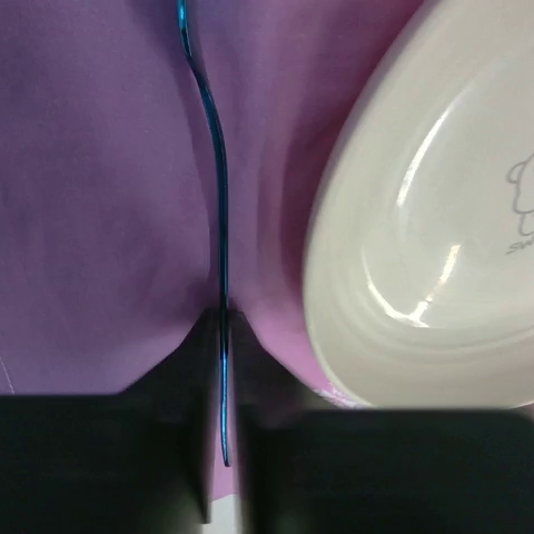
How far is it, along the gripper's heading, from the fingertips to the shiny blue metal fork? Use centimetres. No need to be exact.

To be level with the shiny blue metal fork, the gripper must still advance 2cm.

